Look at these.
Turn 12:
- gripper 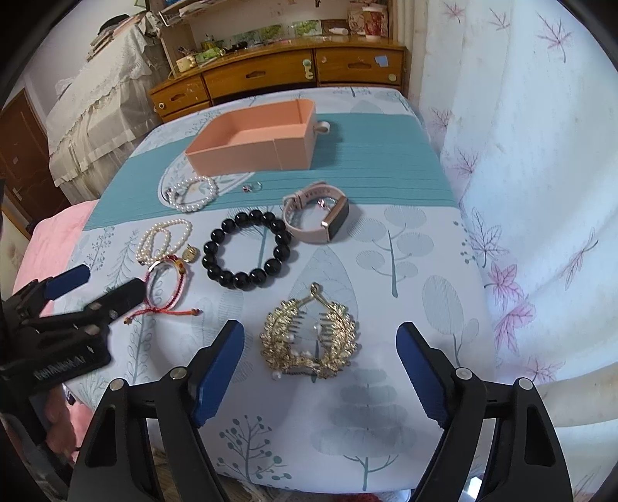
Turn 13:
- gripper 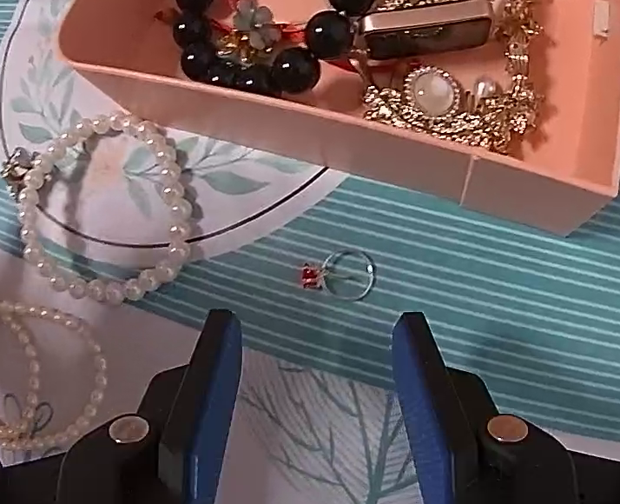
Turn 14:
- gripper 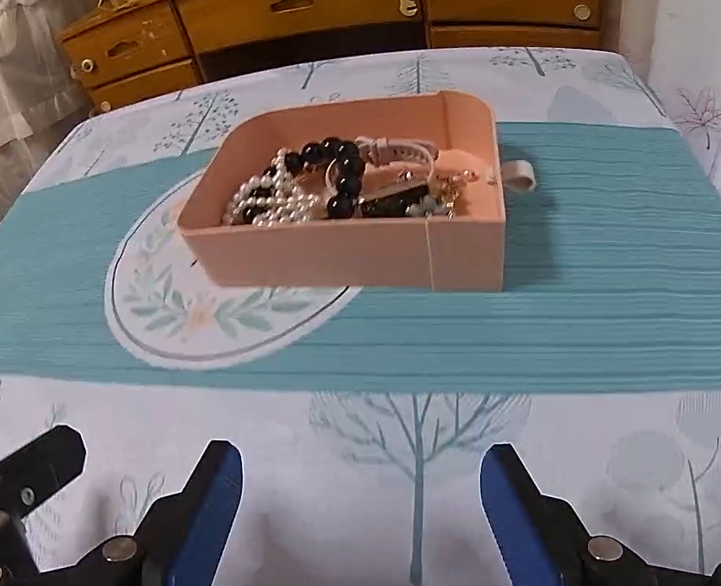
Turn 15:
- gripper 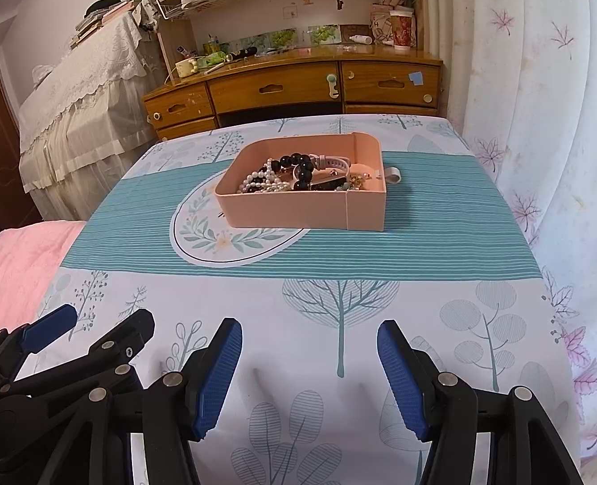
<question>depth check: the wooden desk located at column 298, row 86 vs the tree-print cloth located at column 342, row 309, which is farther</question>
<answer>The wooden desk is further away.</answer>
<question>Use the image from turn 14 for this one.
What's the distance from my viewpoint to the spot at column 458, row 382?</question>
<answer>It's about 0.22m away.</answer>
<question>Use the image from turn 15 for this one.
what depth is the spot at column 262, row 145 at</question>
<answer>I'd say 0.36m.</answer>
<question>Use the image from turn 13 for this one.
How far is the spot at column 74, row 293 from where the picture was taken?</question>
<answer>Maybe 0.18m.</answer>
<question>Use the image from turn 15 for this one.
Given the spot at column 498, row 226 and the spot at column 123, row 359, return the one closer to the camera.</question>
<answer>The closer one is the spot at column 123, row 359.</answer>
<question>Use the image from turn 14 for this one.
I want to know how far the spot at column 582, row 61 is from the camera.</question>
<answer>Its depth is about 0.41m.</answer>
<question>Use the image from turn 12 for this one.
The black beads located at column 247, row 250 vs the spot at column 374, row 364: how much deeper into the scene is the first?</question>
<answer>My estimate is 0.06m.</answer>
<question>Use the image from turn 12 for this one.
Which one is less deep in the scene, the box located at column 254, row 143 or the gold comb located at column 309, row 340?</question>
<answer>The gold comb, I think.</answer>
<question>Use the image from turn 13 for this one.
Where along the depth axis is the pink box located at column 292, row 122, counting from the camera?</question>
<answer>The depth is 0.14m.</answer>
